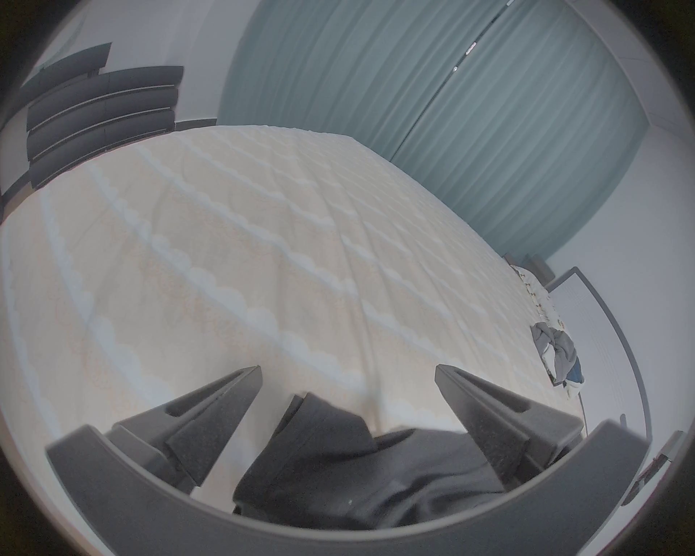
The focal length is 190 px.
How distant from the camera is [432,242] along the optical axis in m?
0.407

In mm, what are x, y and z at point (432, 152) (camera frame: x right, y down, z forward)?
(606, -892, 1110)

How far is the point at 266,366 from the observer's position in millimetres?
110

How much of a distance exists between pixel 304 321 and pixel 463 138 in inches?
61.13

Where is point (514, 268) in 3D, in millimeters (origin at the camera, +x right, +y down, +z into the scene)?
(1300, -77, 1158)

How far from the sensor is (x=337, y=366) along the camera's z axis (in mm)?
135

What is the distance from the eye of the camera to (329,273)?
19.0 centimetres

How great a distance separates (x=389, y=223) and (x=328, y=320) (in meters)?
0.253

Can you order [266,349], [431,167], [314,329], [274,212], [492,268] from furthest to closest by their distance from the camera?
1. [431,167]
2. [492,268]
3. [274,212]
4. [314,329]
5. [266,349]

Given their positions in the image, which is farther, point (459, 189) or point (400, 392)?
point (459, 189)

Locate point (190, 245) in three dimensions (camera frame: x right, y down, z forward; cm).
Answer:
(-13.4, -2.8, 13.1)

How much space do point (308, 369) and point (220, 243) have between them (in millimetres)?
131

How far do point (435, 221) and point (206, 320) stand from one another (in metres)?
0.625

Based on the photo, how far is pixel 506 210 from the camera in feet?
3.910

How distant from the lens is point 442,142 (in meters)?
1.042

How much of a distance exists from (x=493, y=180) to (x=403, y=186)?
105.8 centimetres

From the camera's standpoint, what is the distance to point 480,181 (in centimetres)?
112.8

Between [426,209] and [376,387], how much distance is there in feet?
2.002

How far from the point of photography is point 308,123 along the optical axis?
120.1cm

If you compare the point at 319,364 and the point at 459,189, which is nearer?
the point at 319,364

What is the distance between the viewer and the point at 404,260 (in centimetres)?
28.4

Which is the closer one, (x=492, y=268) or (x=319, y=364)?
(x=319, y=364)

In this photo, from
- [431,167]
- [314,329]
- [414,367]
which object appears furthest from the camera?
[431,167]
